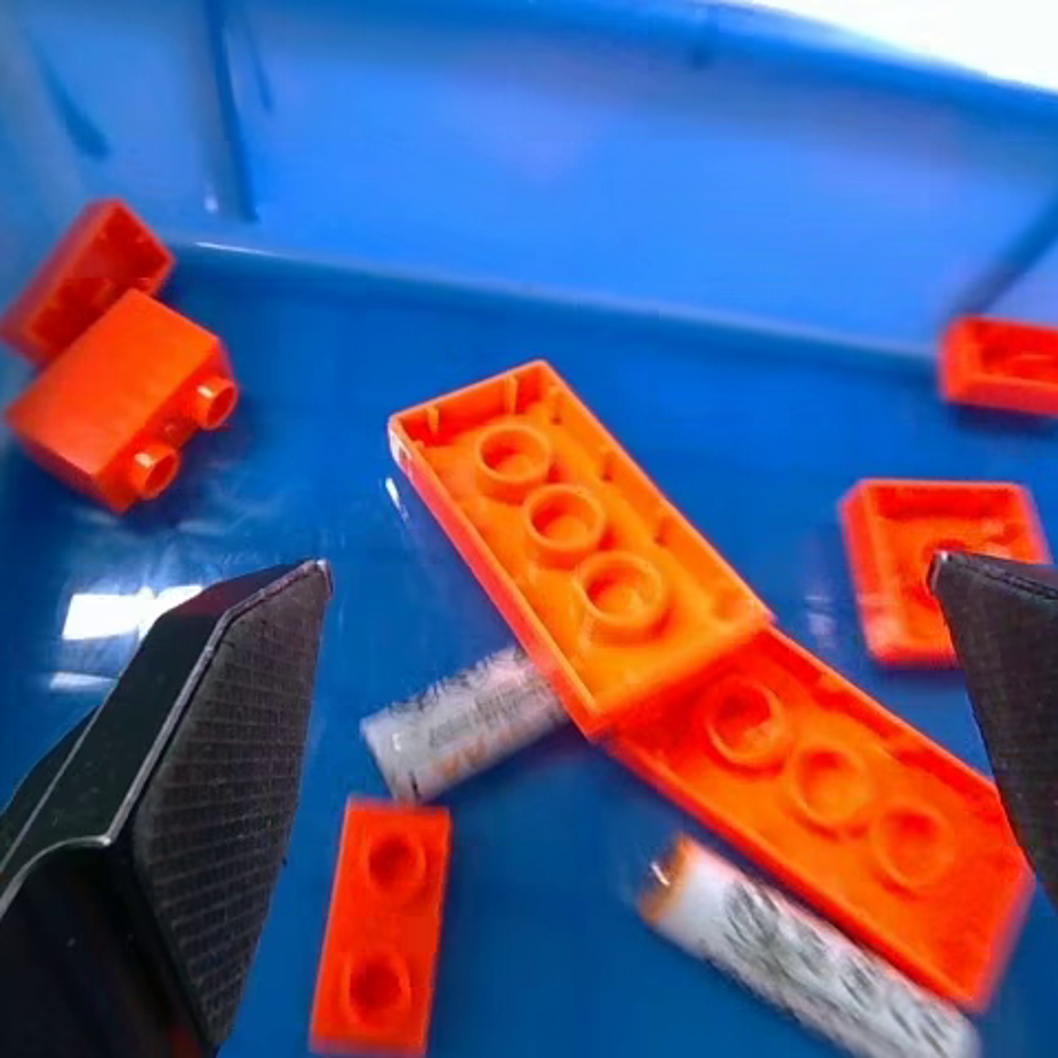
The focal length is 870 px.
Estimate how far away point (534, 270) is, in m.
0.177
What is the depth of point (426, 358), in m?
0.176
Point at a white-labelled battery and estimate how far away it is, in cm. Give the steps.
Location: (699, 902)
Edges: (784, 1009), (835, 929)
Apparent span = sqrt((835 - 784)^2 + (1009 - 929)^2) = 95 px
True span ≈ 1.4 cm
Depth = focal length * true span / apparent span = 870 * 1.4 / 95 = 12.8 cm
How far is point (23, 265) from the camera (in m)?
0.160
